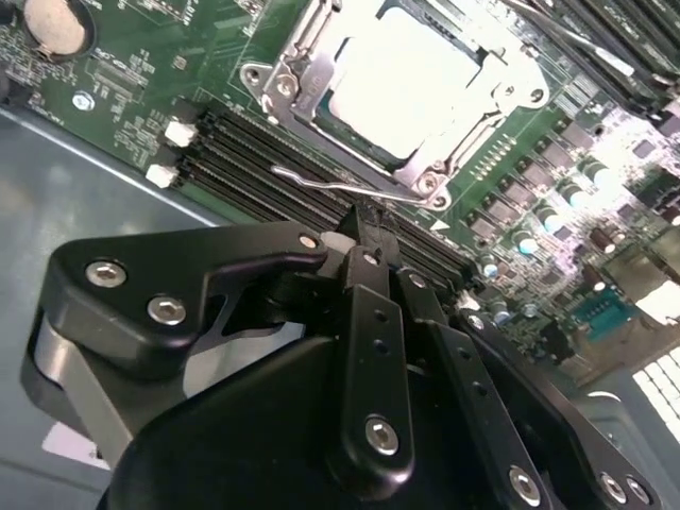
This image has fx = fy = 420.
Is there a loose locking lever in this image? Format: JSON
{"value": true}
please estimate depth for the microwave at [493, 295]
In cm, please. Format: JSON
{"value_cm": null}
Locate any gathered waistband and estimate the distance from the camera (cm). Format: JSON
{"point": null, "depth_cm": null}
